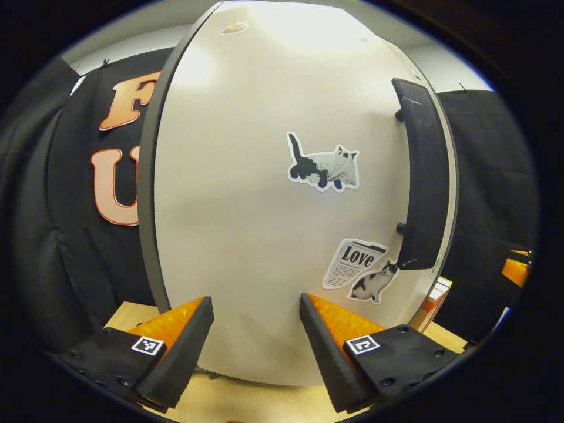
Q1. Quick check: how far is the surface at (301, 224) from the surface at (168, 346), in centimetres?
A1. 13.8cm

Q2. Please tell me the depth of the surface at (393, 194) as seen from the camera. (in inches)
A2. 6.4in

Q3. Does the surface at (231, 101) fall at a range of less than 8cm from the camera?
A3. no

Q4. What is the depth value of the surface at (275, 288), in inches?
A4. 6.3in

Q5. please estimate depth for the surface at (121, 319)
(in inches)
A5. 15.2in

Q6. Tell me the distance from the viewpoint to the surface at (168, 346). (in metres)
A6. 0.058m

